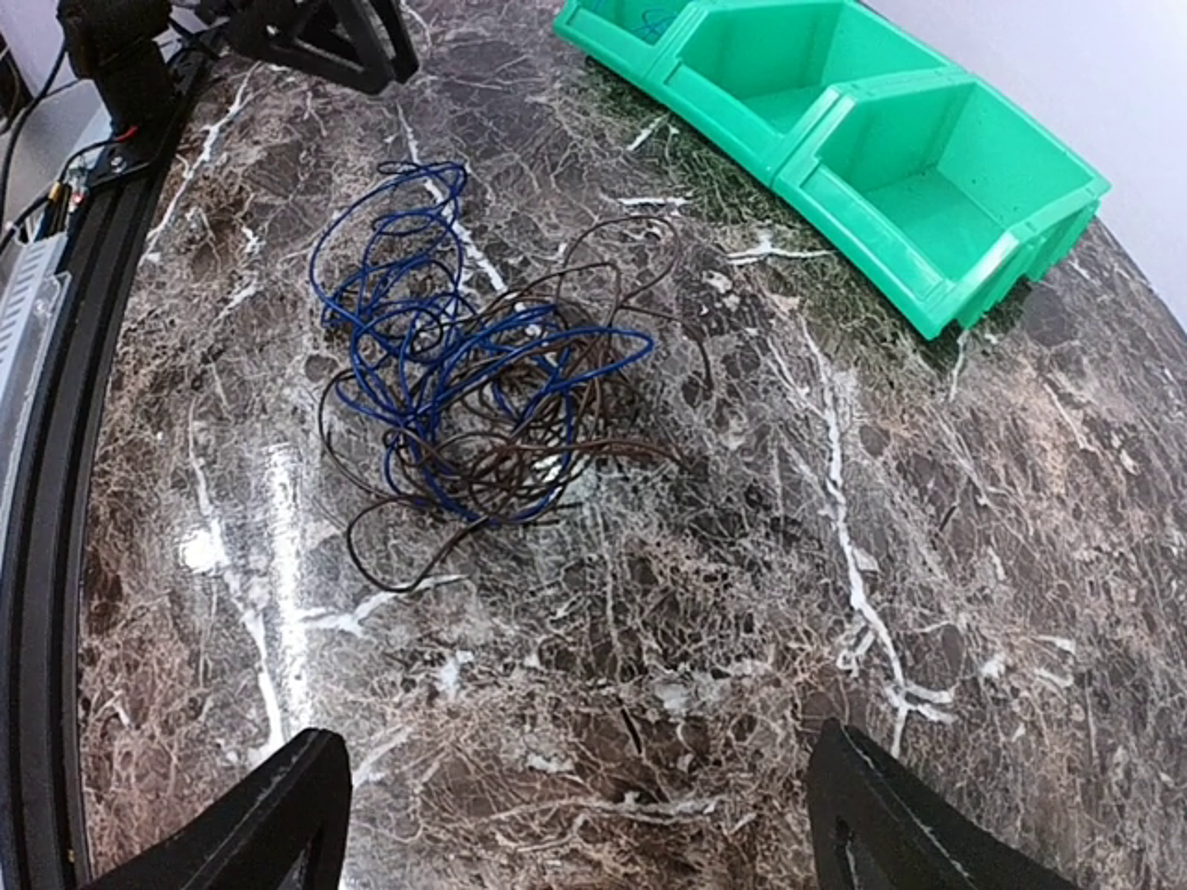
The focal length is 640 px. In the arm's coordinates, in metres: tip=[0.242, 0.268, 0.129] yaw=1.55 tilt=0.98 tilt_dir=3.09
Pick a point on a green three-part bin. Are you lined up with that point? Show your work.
Green three-part bin: at (924, 175)
Going straight down, the gripper lands at: (564, 777)
Gap right in the image ≈ 0.243 m
Gap up in the image ≈ 0.342 m
Image right, in the arm's axes = (cos(yaw), sin(yaw)) = (cos(1.55), sin(1.55)) = (0.021, 1.000)
Image up, in the arm's axes = (-sin(yaw), cos(yaw)) = (-1.000, 0.021)
Move = gap right × image right + gap up × image up = 0.243 × (0.021, 1.000) + 0.342 × (-1.000, 0.021) = (-0.337, 0.250) m
Goal = tip + move = (0.242, 0.268) + (-0.337, 0.250) = (-0.095, 0.518) m
Length of the move = √((-0.337)² + 0.250²) = 0.420 m
Lined up (within 0.02 m)? 0.420 ≥ 0.02, so no
